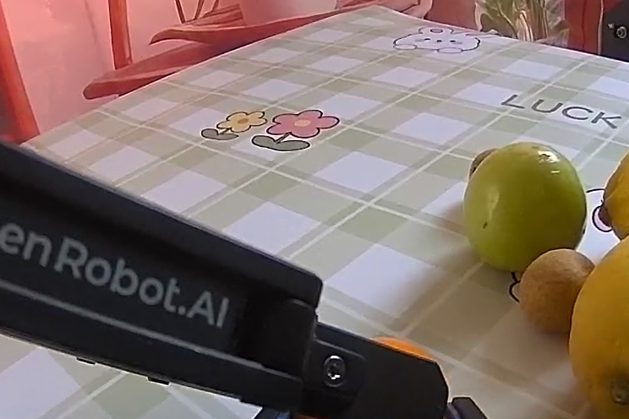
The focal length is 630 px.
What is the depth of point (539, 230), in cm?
20.8
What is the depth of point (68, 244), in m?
0.069
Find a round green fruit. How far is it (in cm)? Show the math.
Position in the image: (527, 198)
Edges: (465, 230), (579, 178)
Span in the image = sqrt((579 - 465)^2 + (230 - 178)^2) = 125 px
Actual span: about 4.4 cm
Depth = focal length * actual span / span in the image = 630 * 4.4 / 125 = 22.2 cm
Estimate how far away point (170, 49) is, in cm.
64.2
